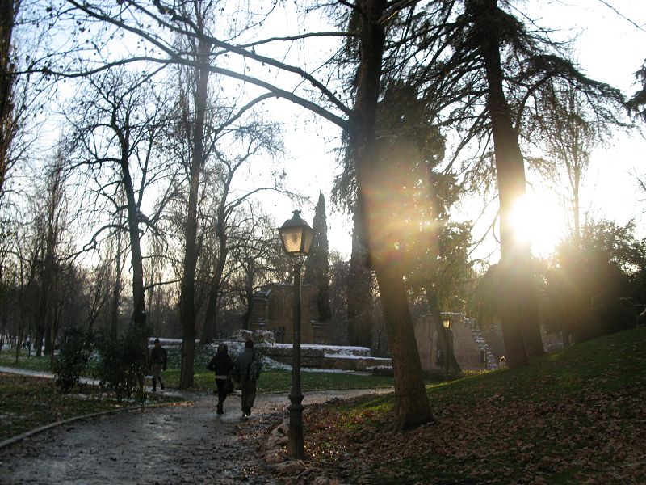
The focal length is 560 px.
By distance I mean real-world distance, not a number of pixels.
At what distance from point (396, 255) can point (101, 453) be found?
18.4ft

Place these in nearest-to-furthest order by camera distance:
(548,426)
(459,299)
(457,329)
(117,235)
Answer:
1. (548,426)
2. (459,299)
3. (117,235)
4. (457,329)

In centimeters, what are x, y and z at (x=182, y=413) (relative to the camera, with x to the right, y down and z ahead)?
(-345, 420, 1373)

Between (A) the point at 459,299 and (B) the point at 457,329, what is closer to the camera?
(A) the point at 459,299

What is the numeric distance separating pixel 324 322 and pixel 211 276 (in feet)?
91.2

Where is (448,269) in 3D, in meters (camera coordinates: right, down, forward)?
(3.35, 0.72, 14.88)

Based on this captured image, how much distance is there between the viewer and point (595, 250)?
18.5m

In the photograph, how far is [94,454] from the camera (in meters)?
8.26

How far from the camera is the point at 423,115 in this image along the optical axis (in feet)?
41.6

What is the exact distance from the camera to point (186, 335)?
20172 millimetres

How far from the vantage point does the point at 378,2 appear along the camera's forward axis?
30.6ft

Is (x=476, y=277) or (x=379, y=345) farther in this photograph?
(x=379, y=345)

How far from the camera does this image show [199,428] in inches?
455

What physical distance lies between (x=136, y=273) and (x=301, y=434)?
44.8 ft

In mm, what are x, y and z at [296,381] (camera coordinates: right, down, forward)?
(-415, 2191, 8828)

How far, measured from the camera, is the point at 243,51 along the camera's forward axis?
8.62 m

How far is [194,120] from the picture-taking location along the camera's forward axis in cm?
1100

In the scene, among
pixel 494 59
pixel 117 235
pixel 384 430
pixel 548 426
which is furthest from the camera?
pixel 117 235

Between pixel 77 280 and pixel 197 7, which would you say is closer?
pixel 197 7

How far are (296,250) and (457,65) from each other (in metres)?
6.79

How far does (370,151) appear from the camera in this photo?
9.55 meters

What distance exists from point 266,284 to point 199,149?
18.1 metres

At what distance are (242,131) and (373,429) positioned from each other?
614 centimetres
